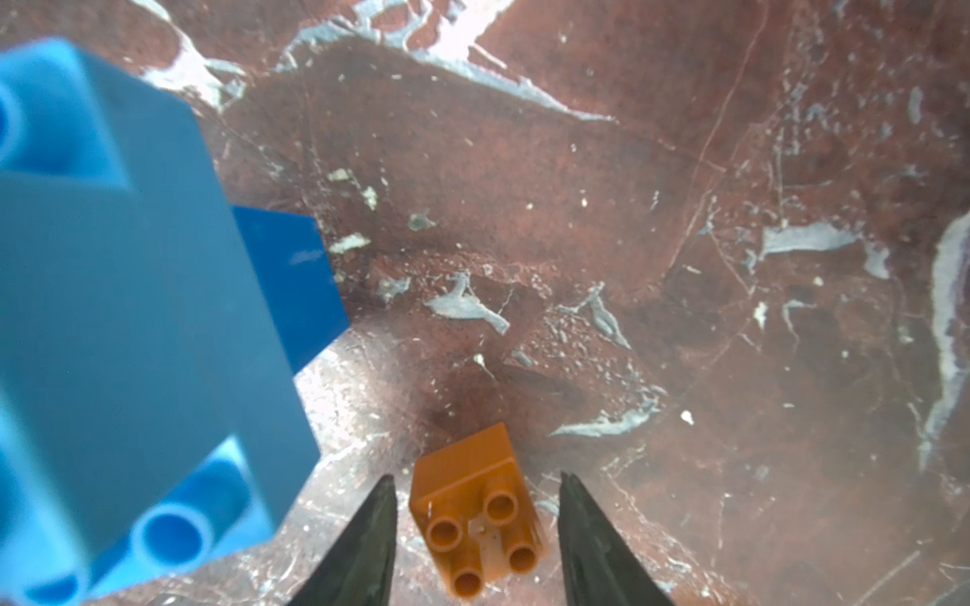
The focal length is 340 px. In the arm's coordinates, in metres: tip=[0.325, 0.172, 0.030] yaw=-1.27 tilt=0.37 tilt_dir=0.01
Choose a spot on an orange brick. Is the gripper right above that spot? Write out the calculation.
Orange brick: at (473, 510)
Spot straight below the gripper: (479, 492)
Gap right in the picture ≈ -0.003 m
Gap up in the picture ≈ -0.001 m
Picture right, in the arm's axes = (cos(yaw), sin(yaw)) = (cos(-1.27), sin(-1.27)) = (0.296, -0.955)
Picture up, in the arm's axes = (-sin(yaw), cos(yaw)) = (0.955, 0.296)
Move = gap right · picture right + gap up · picture up = -0.003 · (0.296, -0.955) + (-0.001) · (0.955, 0.296) = (-0.002, 0.003) m
New position = tip + move = (0.325, 0.172) + (-0.002, 0.003) = (0.323, 0.175) m
Distance to move = √((-0.002)² + 0.003²) = 0.004 m
Lined up (within 0.02 m)? 0.004 < 0.02, so yes
